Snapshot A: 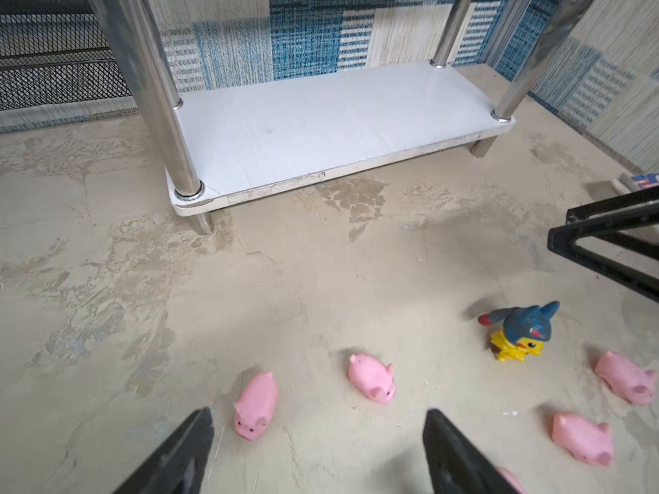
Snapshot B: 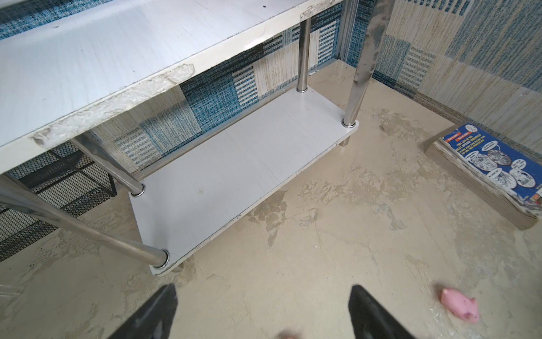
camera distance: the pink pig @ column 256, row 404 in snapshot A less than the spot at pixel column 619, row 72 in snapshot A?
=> yes
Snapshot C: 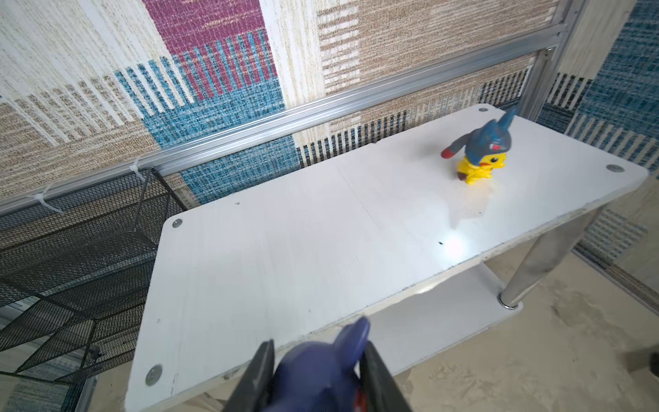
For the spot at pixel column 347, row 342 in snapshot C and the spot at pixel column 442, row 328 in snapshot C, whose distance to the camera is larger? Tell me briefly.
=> The spot at pixel column 442, row 328 in snapshot C is the more distant one.
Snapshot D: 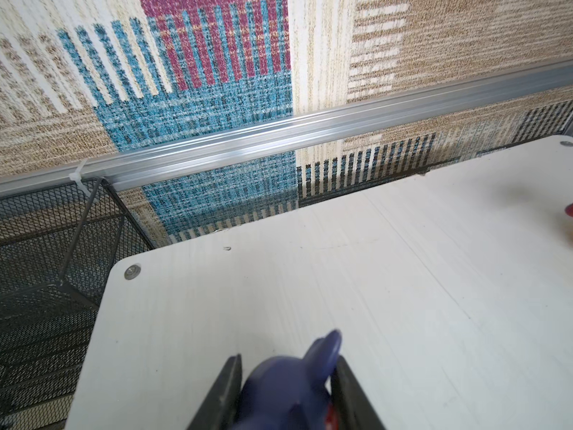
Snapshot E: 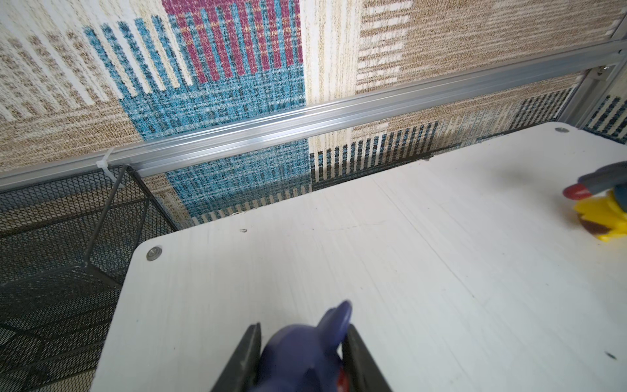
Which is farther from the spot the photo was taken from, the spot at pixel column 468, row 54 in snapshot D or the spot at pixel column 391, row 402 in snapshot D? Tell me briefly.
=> The spot at pixel column 468, row 54 in snapshot D is the more distant one.
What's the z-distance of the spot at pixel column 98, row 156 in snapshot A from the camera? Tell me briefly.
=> Estimated at 38.6 centimetres.
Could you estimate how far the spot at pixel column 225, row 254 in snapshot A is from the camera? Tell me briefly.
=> That's 32.7 centimetres.
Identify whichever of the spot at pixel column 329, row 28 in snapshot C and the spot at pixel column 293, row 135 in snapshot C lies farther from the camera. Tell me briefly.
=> The spot at pixel column 293, row 135 in snapshot C.
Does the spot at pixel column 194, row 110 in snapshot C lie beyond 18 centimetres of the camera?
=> yes
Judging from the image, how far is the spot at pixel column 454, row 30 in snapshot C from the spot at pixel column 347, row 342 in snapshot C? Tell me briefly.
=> Looks like 51.6 centimetres.
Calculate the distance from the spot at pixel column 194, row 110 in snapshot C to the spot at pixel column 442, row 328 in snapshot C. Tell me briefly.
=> approx 54.1 centimetres
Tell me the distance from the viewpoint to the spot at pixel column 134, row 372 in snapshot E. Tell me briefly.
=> Around 13.1 centimetres.
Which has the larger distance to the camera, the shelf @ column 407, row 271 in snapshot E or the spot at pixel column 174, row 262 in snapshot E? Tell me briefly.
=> The spot at pixel column 174, row 262 in snapshot E, it's more distant.
